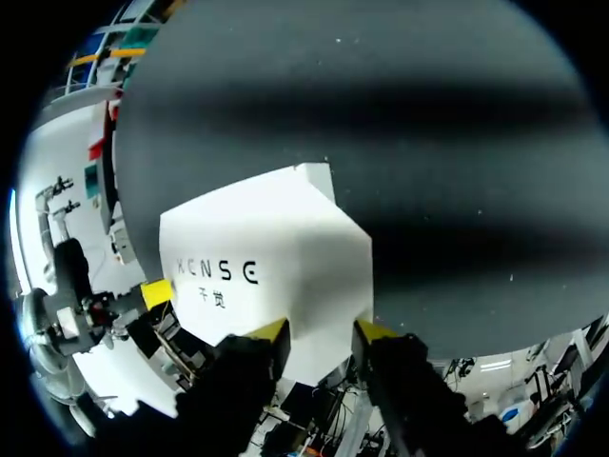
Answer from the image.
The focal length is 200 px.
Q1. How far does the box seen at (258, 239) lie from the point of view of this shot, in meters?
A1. The box seen at (258, 239) sits about 0.125 meters away.

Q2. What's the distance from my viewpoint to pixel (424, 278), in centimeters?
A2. I'd estimate 13.1 centimeters.

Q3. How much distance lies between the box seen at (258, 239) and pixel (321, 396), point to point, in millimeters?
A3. Around 1434 millimeters.

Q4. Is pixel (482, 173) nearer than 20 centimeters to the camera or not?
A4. Yes.

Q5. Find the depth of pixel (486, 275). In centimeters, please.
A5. The camera is 10.8 centimeters from pixel (486, 275).

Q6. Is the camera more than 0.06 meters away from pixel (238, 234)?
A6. Yes.

